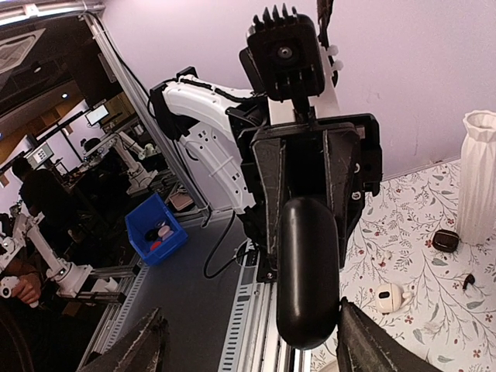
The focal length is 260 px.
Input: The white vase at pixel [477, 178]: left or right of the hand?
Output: right
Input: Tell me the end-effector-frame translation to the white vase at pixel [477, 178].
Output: 347 mm to the right / 32 mm down / 210 mm forward
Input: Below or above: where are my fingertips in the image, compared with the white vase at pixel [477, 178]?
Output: below
